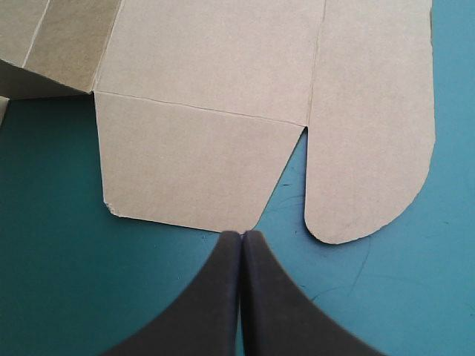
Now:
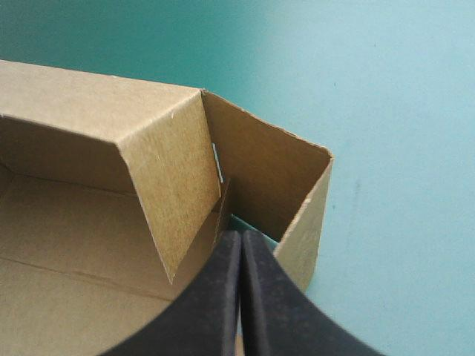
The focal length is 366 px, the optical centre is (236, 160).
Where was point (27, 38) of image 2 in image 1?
out of view
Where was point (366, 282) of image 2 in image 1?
[371, 79]
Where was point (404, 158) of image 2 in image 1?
out of view
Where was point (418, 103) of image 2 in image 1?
out of view
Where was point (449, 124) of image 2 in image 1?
out of view
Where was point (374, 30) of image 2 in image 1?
out of view
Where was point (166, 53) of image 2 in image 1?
out of view
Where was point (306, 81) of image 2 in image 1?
out of view
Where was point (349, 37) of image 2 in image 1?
out of view
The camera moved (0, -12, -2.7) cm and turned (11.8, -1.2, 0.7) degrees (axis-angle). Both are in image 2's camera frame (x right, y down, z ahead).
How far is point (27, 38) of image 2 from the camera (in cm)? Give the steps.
Match in image 1: out of view, so can't triangulate
Depth: about 57.5 cm
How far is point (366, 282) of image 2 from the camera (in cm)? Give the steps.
Match in image 1: (371, 79)
Lens distortion: small
Corrected for the turn = (371, 79) rotated by (-11.8, 1.2, -0.7) degrees = (376, 154)
Shift in y = 154 - 282 = -128 px
Pixels from centre = 154 - 160 = -6 px
Depth = (focal length * move down - pixels from centre * move ahead) / shift = (366 * (-12) - (-6) * (-2.7)) / (-128) = (-4392 - 16.2) / (-128) = -4408.2 / (-128) = 34.4 cm
